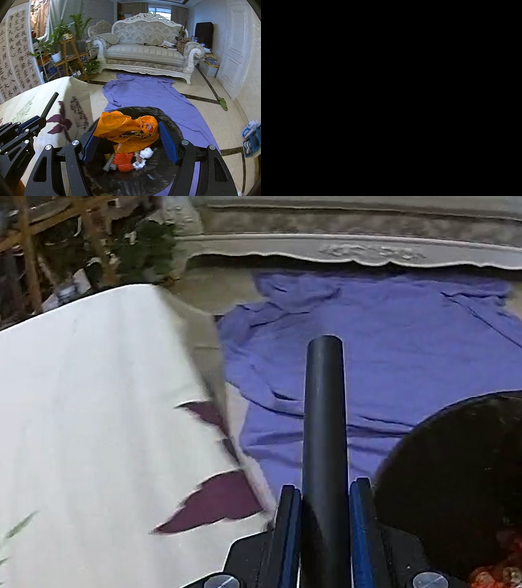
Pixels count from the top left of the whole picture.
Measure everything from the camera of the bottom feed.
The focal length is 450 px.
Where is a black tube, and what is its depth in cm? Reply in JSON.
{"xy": [324, 453], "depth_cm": 13.1}
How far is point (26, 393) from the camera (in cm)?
25.5
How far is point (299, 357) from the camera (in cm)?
128.6
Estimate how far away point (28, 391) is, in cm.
25.7
